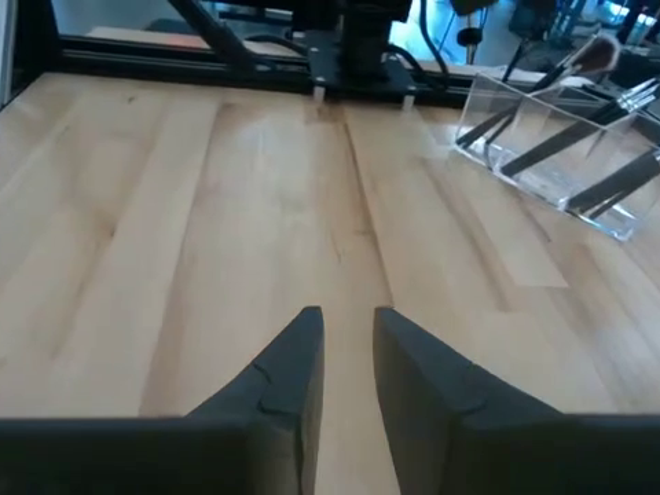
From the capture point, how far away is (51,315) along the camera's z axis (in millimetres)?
237

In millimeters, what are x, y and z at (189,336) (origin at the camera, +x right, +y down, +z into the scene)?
(-77, 49, 241)

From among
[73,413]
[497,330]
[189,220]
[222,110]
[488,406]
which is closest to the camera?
[488,406]

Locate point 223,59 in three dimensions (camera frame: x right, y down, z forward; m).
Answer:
(-0.121, -0.211, 0.498)

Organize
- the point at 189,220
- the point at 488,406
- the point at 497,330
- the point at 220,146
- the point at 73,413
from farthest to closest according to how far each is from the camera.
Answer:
the point at 220,146
the point at 189,220
the point at 497,330
the point at 73,413
the point at 488,406

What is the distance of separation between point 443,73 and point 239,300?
1.406 feet

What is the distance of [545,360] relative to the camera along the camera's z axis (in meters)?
0.266

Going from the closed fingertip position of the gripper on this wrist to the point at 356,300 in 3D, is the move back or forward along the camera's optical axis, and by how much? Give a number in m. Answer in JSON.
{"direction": "forward", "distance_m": 0.172}

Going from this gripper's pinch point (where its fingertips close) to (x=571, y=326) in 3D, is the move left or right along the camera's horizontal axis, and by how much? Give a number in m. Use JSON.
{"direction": "right", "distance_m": 0.149}

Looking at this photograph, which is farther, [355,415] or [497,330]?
[497,330]

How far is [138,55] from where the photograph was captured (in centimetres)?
50.4

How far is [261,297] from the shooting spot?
27.0 centimetres

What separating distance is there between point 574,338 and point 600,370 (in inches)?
0.91

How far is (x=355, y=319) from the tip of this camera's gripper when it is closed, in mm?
161

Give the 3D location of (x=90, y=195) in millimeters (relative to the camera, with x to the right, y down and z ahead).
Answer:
(-177, -38, 321)

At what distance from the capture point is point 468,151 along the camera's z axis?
45.8 cm

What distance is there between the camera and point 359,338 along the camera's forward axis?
0.257m

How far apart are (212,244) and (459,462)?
25.9 cm

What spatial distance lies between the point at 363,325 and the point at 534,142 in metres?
0.241

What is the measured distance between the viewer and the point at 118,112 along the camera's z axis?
1.398 feet

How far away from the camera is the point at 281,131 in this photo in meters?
0.443

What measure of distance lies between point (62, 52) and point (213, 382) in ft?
1.467

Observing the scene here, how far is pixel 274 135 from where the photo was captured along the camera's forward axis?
0.433 metres

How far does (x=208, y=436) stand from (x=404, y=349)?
0.055m

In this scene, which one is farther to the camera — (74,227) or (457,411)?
(74,227)

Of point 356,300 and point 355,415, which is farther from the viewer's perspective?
point 356,300

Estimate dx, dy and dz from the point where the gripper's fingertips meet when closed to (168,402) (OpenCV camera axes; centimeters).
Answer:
(-8.3, 5.5, 10.0)
